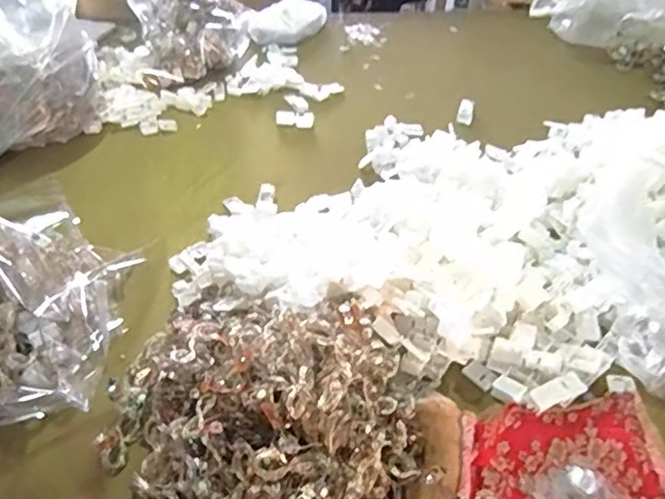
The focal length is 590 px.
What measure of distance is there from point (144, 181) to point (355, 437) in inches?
19.14

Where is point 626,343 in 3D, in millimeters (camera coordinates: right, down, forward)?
(253, 84, 576)

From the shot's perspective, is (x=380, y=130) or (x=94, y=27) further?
(x=94, y=27)

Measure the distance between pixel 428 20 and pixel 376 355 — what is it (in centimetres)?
92.5

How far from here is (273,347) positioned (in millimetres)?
465

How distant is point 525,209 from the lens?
27.03 inches

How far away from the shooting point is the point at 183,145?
2.757 ft

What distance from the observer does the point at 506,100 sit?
974mm

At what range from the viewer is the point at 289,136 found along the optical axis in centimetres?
87.2

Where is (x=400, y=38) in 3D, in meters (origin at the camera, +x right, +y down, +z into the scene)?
(0.122, -0.399, 1.164)

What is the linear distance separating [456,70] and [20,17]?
695 mm

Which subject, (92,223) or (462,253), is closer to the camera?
(462,253)

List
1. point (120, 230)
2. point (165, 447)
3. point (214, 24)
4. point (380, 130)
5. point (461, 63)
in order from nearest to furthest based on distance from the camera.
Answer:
point (165, 447) < point (120, 230) < point (380, 130) < point (214, 24) < point (461, 63)

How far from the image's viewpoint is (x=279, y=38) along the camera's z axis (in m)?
1.10

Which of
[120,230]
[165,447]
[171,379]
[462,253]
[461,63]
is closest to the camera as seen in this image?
[165,447]

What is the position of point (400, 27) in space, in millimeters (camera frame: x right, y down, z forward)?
(126, -433, 1200)

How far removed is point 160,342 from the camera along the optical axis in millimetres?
529

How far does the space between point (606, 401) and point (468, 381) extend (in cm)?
10.5

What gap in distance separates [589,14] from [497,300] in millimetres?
708

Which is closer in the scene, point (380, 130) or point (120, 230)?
point (120, 230)

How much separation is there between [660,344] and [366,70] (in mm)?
664

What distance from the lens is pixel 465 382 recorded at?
0.56 m

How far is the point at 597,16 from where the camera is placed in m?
1.07
